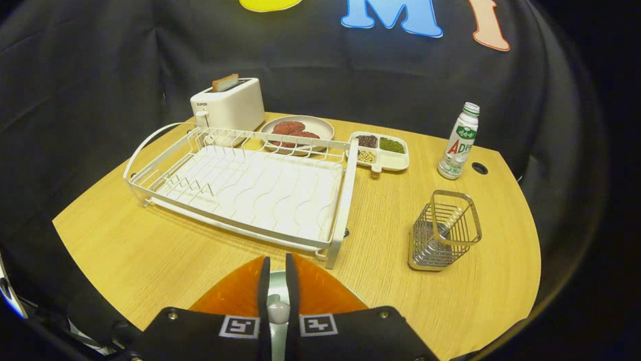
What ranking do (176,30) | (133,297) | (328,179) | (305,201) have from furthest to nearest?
(176,30) → (328,179) → (305,201) → (133,297)

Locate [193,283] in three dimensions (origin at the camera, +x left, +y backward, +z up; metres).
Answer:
(0.172, -0.249, -0.174)

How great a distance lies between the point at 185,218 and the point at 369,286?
0.335m

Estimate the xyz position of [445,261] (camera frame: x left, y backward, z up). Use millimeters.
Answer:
(-188, -269, -135)

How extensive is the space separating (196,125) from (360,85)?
21.25 inches

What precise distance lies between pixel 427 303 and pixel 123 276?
0.465m

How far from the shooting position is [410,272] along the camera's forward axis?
0.288m

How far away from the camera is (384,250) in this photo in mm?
323

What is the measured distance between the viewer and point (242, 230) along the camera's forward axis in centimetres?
31.8

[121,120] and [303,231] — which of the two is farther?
[121,120]

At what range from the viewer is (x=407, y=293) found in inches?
10.23

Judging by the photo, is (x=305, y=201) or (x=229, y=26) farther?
(x=229, y=26)

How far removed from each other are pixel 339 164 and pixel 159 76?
2.961 feet

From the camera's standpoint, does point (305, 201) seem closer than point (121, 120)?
Yes

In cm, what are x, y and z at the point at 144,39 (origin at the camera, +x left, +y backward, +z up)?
(69.4, -52.0, 67.8)

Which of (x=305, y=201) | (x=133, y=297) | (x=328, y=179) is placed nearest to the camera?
(x=133, y=297)

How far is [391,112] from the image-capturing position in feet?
2.400

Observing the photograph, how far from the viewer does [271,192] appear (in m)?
0.405

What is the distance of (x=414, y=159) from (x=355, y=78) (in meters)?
0.371

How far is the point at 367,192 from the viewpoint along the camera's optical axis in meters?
0.437

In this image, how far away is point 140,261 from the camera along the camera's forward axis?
0.833ft

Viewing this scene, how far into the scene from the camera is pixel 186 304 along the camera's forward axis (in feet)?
0.719

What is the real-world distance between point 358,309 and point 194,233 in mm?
332
